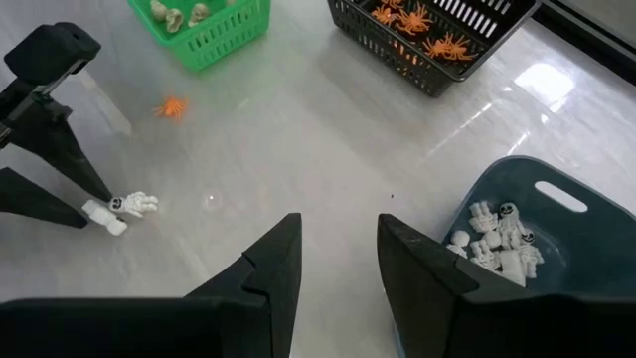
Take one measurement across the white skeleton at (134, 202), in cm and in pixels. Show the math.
Real span ≈ 3.5 cm
Edges: (113, 198), (157, 208)
Span in the image = √((157 - 113)² + (208 - 198)²) = 45 px
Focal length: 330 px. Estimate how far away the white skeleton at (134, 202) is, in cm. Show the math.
Distance from the camera = focal length × real span / span in the image = 330 × 3.5 / 45 = 25.7 cm
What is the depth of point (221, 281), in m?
0.063
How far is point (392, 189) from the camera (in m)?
0.268
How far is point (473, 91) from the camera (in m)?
0.298
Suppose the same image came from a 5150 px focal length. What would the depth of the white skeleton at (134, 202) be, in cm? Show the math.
Distance from the camera = focal length × real span / span in the image = 5150 × 3.5 / 45 = 400.6 cm
